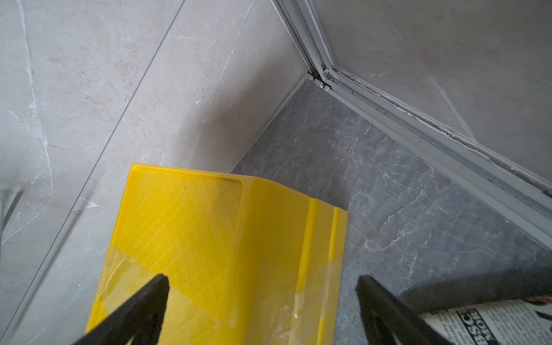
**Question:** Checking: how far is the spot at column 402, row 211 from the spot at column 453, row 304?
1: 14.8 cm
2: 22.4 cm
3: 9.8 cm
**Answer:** 3

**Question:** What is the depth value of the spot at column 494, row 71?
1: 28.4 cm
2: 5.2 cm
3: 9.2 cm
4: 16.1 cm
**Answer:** 4

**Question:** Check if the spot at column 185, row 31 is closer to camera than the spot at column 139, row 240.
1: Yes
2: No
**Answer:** 2

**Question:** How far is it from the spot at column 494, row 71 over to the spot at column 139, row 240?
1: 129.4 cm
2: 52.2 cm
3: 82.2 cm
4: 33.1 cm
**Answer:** 4

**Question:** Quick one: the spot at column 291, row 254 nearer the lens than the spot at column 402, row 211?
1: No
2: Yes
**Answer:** 2

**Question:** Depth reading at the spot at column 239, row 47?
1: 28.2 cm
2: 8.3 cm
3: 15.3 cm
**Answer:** 1

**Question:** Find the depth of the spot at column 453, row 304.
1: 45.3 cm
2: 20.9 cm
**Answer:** 2

